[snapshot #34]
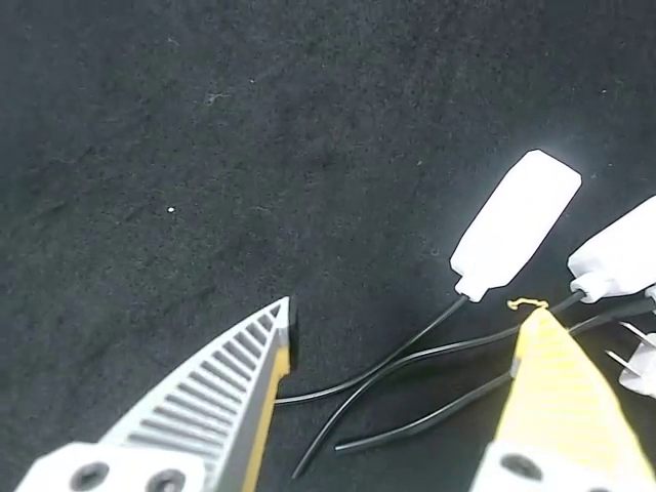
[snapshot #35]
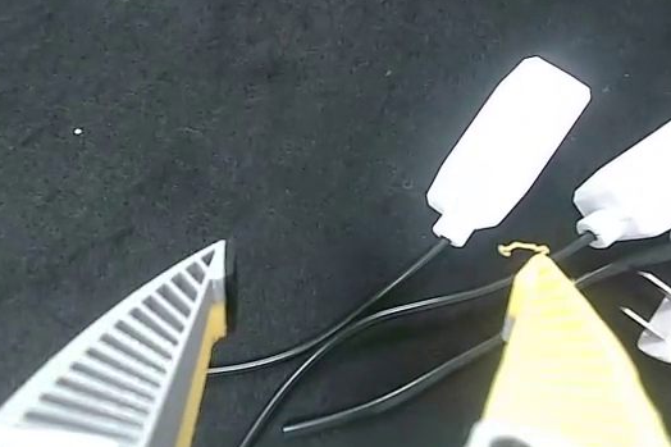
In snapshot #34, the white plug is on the right.
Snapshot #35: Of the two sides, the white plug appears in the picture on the right.
